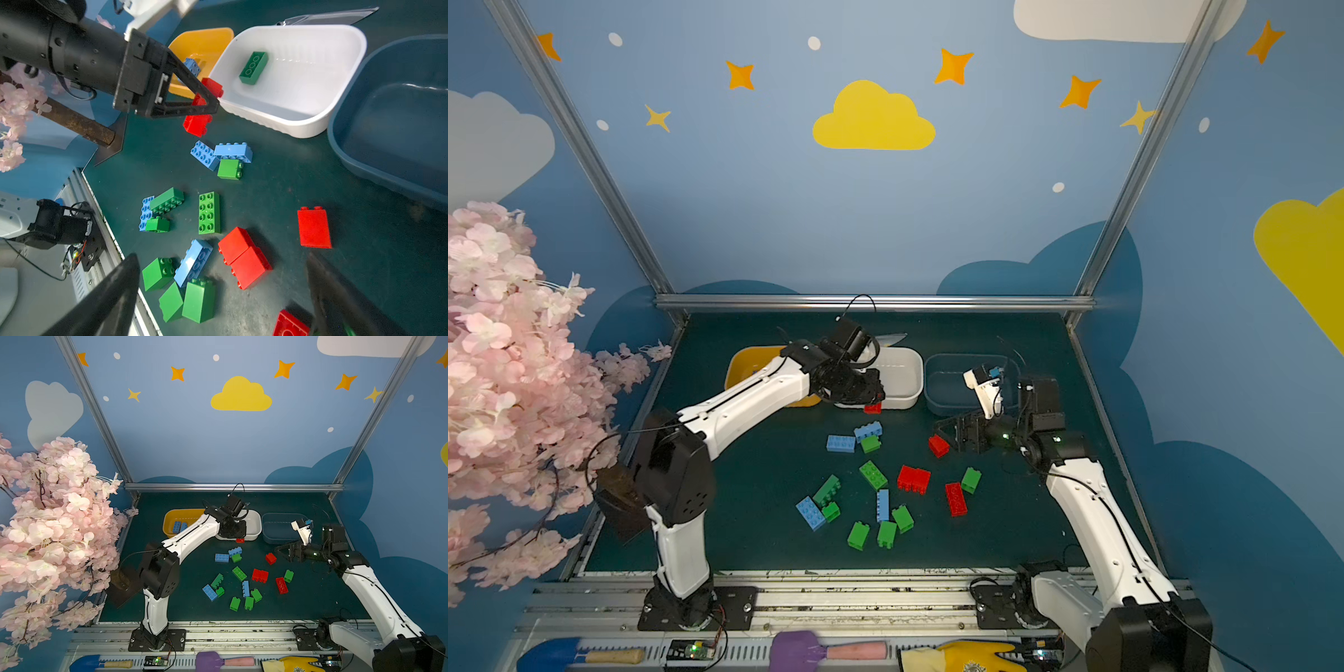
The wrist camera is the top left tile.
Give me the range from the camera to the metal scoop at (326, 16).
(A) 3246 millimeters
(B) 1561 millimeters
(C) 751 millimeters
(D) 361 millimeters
D
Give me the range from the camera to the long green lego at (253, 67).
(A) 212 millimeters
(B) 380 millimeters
B
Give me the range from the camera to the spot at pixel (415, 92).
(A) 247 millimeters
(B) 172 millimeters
A
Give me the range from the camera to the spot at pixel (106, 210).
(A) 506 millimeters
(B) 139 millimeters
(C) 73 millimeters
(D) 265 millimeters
A
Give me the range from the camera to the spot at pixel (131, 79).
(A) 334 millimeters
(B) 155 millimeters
B
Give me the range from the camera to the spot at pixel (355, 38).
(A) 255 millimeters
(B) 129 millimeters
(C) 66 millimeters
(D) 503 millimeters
A
